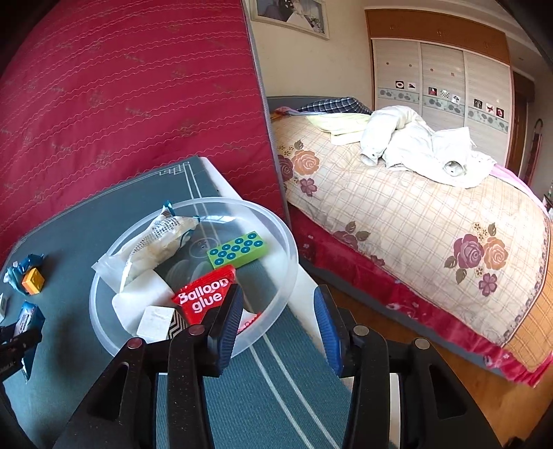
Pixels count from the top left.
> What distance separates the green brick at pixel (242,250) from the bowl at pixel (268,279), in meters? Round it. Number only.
0.04
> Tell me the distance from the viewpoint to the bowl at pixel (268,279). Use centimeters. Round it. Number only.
21
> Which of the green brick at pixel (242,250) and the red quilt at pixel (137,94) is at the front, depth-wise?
green brick
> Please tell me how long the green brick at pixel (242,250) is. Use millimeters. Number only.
59
